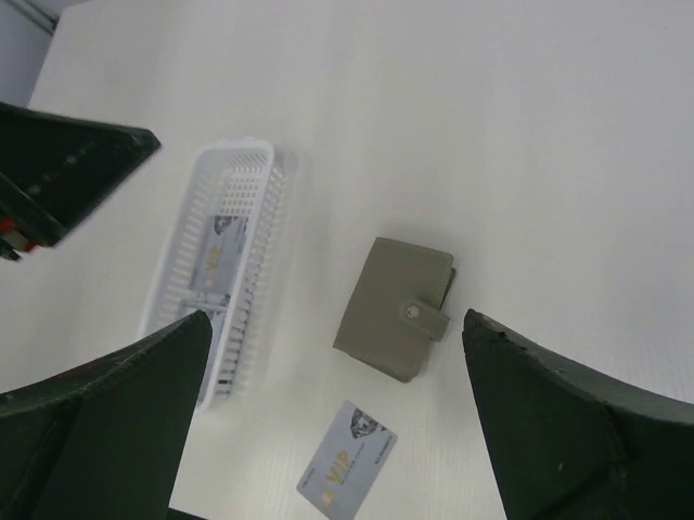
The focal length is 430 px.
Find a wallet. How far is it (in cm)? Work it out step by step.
Location: (392, 324)
Endpoints: (375, 368), (425, 248)
Span in pixels = √((425 - 375)² + (368 - 248)²) = 130 px
Real span ≈ 10.7 cm
Distance = focal length × real span / span in pixels = 430 × 10.7 / 130 = 35.4 cm
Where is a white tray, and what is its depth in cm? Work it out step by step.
Location: (240, 176)
Endpoints: (164, 251), (270, 289)
Span in pixels = √((270 - 164)² + (289 - 251)²) = 113 px
Real span ≈ 11.8 cm
Distance = focal length × real span / span in pixels = 430 × 11.8 / 113 = 44.9 cm
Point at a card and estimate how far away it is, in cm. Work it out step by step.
Location: (336, 482)
Endpoints: (318, 448), (374, 480)
Span in pixels = √((374 - 318)² + (480 - 448)²) = 64 px
Real span ≈ 5.2 cm
Distance = focal length × real span / span in pixels = 430 × 5.2 / 64 = 34.9 cm
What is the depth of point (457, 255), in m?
0.361
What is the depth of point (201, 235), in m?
0.465
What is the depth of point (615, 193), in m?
0.329
